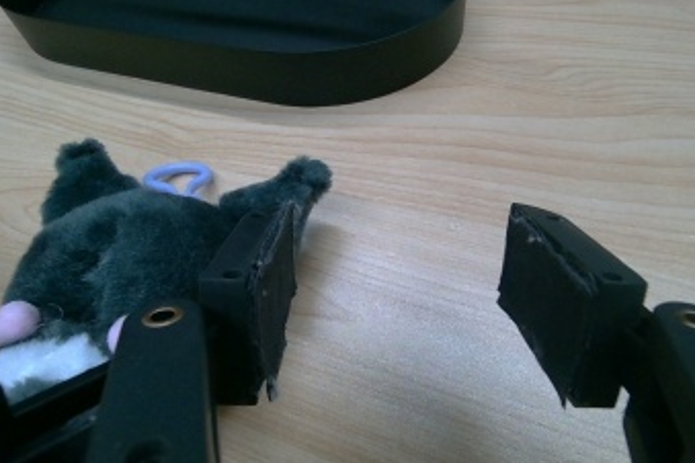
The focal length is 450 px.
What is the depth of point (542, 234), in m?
0.09
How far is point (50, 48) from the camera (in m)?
0.26
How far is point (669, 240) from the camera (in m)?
0.16
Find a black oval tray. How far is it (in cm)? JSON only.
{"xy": [279, 39], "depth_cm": 25.5}
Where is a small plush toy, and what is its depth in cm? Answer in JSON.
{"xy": [126, 244], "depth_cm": 9.5}
